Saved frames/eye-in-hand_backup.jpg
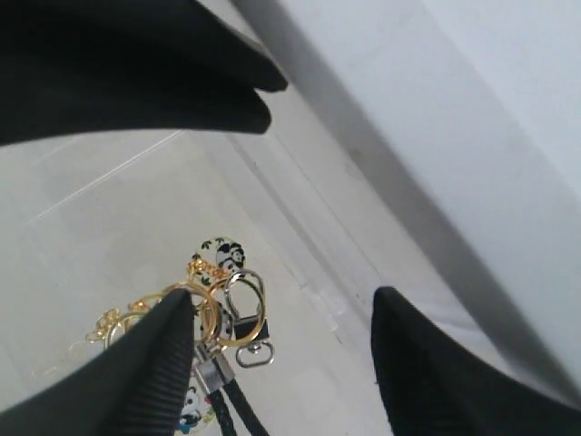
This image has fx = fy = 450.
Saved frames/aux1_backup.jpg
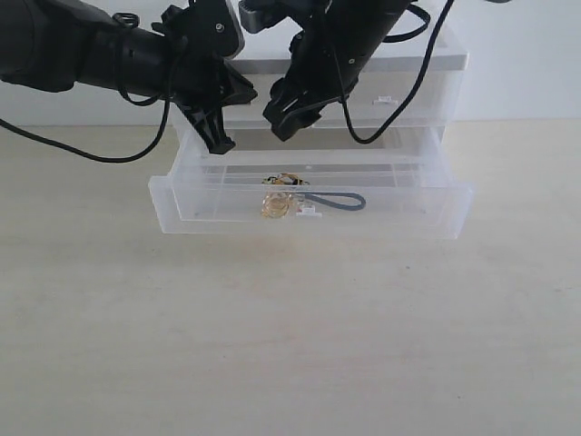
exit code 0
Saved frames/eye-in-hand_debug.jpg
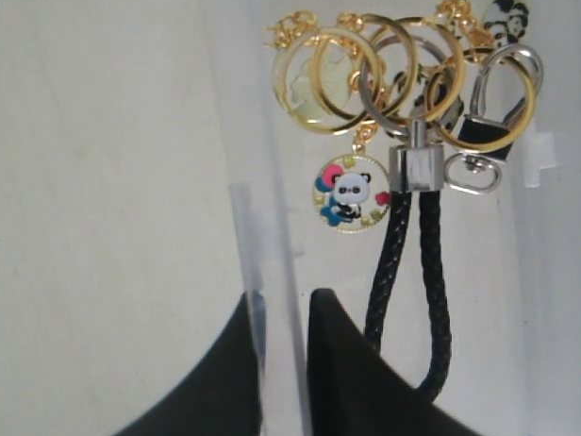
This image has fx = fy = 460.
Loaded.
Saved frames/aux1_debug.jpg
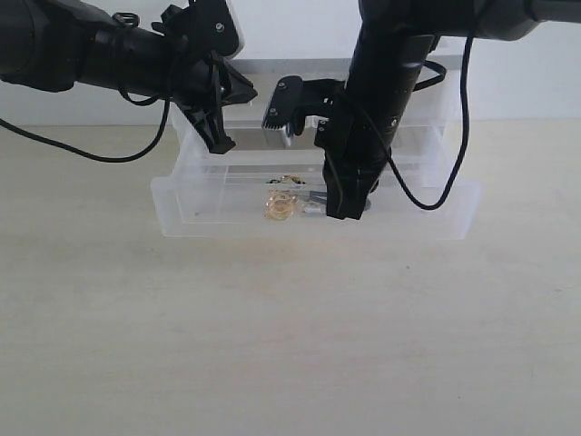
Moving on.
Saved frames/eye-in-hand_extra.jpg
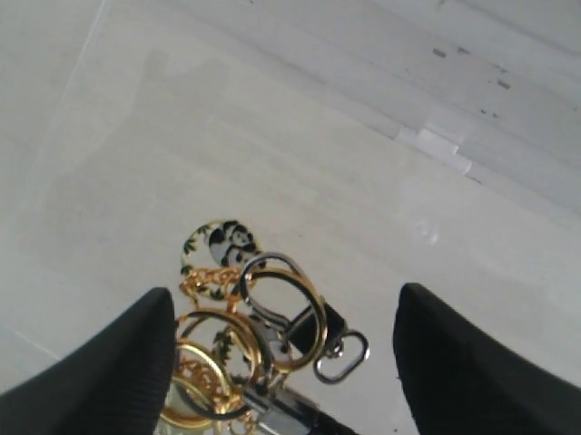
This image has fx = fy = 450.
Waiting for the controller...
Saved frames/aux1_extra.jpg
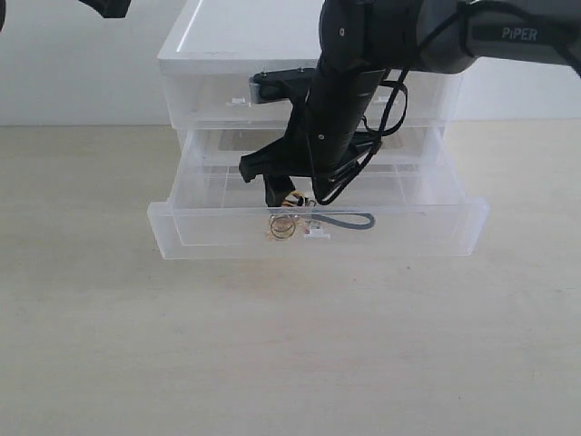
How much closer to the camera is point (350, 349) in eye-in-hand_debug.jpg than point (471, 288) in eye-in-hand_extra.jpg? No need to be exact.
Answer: 12 cm.
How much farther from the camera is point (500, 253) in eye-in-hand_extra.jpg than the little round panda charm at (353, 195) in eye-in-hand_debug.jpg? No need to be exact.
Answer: 6 cm.
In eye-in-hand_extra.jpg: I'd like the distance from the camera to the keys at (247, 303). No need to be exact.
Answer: About 13 cm.
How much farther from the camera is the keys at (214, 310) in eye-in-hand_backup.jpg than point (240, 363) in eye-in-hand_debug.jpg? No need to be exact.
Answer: 12 cm.
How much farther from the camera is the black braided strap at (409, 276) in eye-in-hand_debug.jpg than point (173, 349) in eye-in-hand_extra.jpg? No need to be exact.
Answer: 14 cm.
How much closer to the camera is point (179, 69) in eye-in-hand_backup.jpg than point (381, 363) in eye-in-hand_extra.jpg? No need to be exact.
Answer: 13 cm.
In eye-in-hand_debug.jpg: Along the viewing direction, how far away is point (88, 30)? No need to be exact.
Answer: About 21 cm.
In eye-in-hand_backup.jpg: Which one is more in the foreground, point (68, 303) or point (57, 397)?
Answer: Point (57, 397).
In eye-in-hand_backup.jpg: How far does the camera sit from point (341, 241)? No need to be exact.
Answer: About 31 cm.
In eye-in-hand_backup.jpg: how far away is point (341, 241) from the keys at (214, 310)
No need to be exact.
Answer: About 13 cm.
